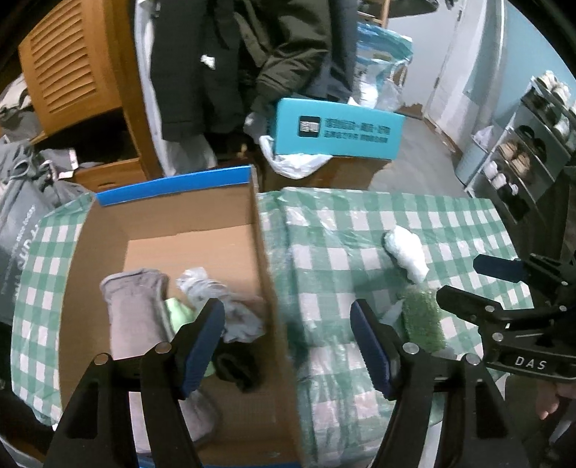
The teal box at pixel column 336, row 131 lies at roughly 0.504 m from the camera.
The pale grey cloth at pixel column 242, row 322 lies at roughly 0.198 m from the camera.
The spot at pixel column 172, row 379 lies at roughly 0.059 m from the camera.
The green checked tablecloth at pixel column 344, row 221 lies at roughly 0.364 m from the camera.
The grey sock at pixel column 133, row 308 lies at roughly 0.188 m from the camera.
The spot at pixel column 115, row 180 lies at roughly 0.670 m from the camera.
